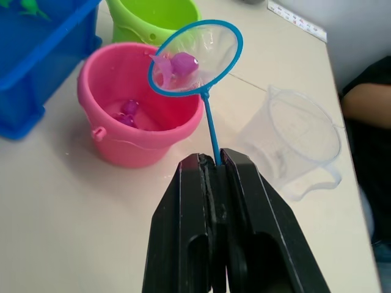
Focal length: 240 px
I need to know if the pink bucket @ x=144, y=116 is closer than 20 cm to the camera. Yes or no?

no

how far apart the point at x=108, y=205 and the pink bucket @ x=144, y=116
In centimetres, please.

approximately 10.5 cm

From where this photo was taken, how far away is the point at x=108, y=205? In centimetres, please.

approximately 22.8 cm

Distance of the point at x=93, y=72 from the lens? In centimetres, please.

approximately 20.8 cm

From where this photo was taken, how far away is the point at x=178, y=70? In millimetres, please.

approximately 190 mm

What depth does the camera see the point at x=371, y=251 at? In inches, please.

approximately 12.7 in

